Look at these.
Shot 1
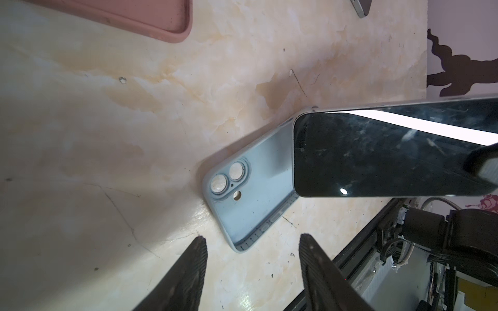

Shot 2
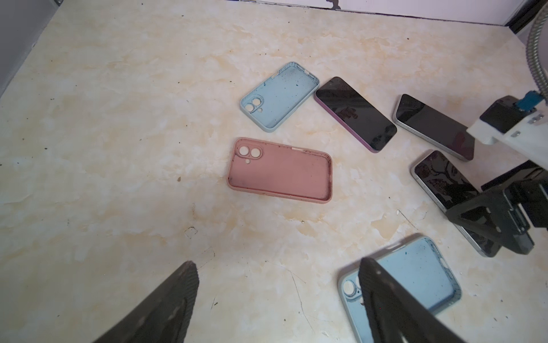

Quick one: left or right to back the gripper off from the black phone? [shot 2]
Left
